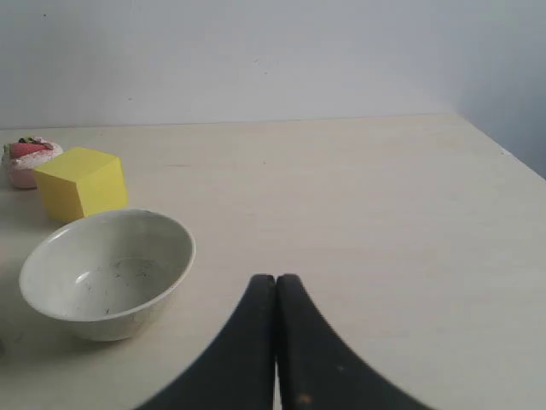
Query: How far should the end effector advance along its axis to be level with the white bowl at (107,273)?
Result: Approx. 219 mm.
Query: Should the jaws be shifted right to match up with the white bowl at (107,273)? Return a boolean.
Result: false
